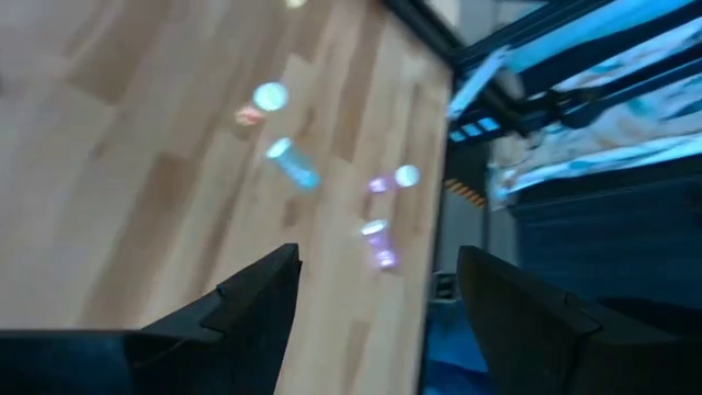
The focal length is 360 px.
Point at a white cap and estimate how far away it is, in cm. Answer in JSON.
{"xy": [271, 92], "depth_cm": 34.8}
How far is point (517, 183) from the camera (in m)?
2.298
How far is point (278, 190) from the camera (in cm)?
40.4
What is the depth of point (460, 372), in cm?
55.6
